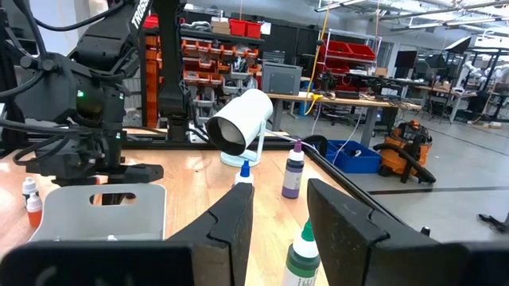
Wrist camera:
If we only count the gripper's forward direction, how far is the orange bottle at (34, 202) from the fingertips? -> 21 cm
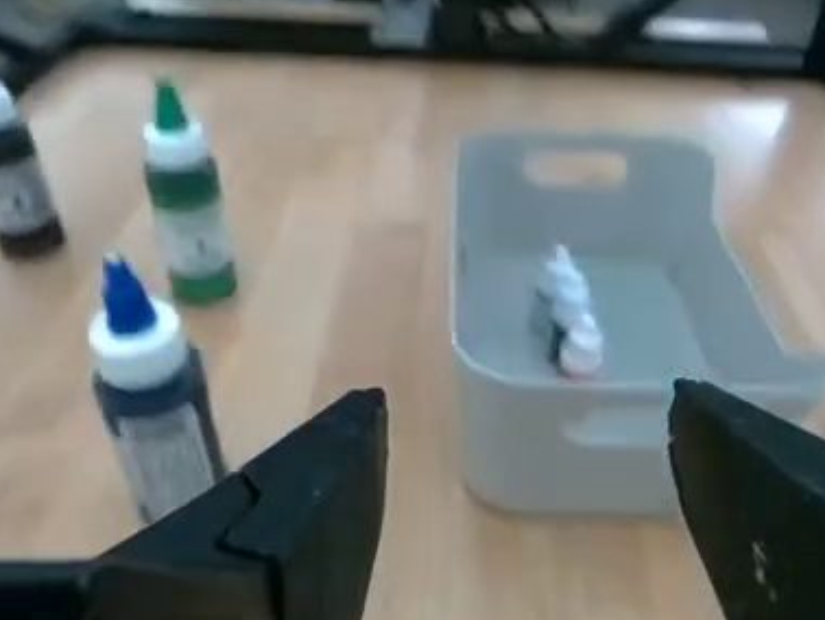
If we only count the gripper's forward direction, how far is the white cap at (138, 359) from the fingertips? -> 10 cm
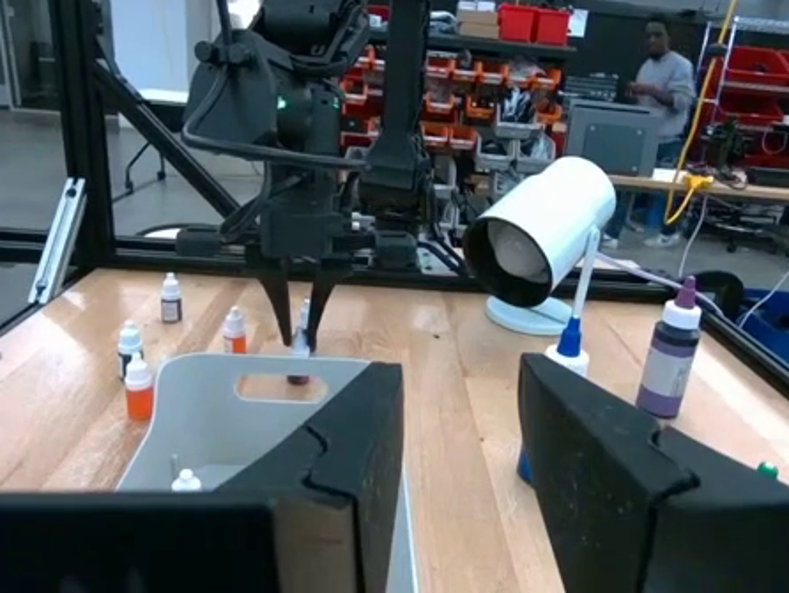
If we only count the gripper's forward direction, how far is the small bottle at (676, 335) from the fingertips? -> 31 cm
